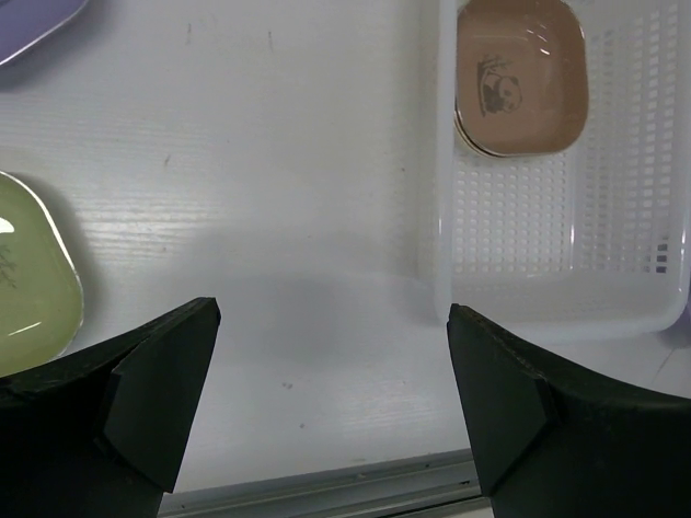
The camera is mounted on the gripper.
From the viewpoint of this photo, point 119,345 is 4 inches away.
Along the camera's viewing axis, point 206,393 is 14 inches out.
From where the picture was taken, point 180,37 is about 13 inches away.
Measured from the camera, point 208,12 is 14 inches away.
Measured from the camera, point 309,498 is 15 inches away.
